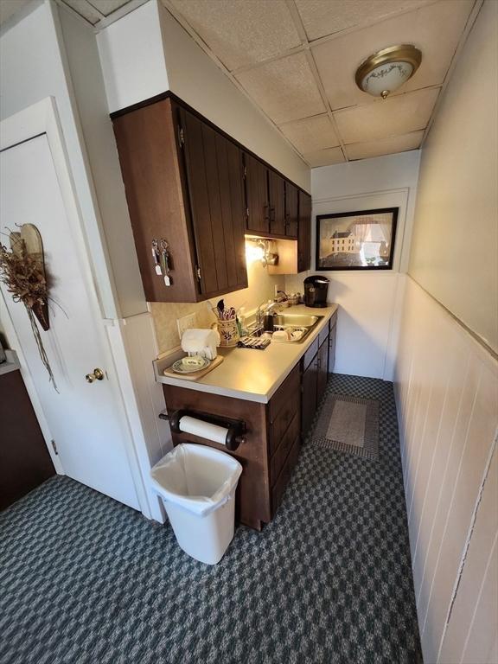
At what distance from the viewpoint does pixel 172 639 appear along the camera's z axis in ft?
3.44

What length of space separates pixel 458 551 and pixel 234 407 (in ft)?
3.00

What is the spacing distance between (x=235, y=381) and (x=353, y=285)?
227cm

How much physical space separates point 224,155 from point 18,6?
0.86 metres

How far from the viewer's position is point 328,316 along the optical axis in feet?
8.18

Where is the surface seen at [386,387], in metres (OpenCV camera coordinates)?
(1.59, 0.64, 2.90)

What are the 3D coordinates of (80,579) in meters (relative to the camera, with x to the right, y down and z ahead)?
(-0.86, 1.26, 1.28)

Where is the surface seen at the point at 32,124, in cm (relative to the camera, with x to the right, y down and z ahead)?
(-92, -88, 107)

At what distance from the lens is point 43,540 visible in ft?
4.87

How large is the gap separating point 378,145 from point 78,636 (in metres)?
3.77

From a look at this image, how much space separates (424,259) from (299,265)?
1159 millimetres

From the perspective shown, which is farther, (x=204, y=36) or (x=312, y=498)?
(x=312, y=498)

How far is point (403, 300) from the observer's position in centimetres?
270

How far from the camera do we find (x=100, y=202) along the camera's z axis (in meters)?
1.09

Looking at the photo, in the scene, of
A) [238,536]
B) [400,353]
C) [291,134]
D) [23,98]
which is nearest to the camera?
[23,98]

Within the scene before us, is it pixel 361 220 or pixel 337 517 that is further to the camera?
pixel 361 220

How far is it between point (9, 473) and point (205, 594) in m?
1.53

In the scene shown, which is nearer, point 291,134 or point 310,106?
point 310,106

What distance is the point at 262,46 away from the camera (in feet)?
3.79

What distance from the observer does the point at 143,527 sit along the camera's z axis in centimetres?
151

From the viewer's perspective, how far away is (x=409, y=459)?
1.57 m

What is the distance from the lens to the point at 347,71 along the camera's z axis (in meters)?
1.33

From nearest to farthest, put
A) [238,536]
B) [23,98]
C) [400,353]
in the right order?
1. [23,98]
2. [238,536]
3. [400,353]
